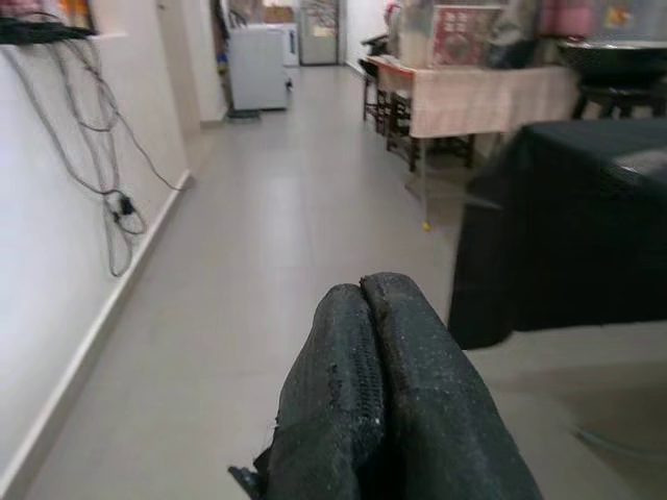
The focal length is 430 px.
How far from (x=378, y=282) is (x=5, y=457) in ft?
3.534

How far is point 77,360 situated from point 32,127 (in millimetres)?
576

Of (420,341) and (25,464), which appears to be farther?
(25,464)

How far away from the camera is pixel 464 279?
88.9 cm

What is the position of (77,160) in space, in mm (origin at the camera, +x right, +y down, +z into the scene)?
(-693, -244, 1108)

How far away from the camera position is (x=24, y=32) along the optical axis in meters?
0.895

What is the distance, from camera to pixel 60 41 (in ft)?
3.339

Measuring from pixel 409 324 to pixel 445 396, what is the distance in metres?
0.015

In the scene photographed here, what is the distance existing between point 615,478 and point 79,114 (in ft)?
4.954

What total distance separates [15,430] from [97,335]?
1.138 feet

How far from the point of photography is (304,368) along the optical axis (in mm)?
74

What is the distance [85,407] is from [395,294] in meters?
1.210

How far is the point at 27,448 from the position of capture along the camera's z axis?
88.0cm

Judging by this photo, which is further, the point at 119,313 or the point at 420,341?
the point at 119,313

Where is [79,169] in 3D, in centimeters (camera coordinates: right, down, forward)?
(-69.1, -22.3, 111.4)

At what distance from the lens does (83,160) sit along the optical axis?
3.733ft

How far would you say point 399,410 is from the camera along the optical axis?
0.061 metres

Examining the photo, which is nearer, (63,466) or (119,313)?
(63,466)

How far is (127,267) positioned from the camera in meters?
1.423

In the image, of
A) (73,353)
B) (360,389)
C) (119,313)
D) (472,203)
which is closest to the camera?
(360,389)

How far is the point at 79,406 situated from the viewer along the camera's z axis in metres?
1.043

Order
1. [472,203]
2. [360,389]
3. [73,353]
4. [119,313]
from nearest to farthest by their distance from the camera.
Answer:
[360,389], [472,203], [73,353], [119,313]

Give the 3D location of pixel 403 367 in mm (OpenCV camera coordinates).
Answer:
(10, 18, 66)
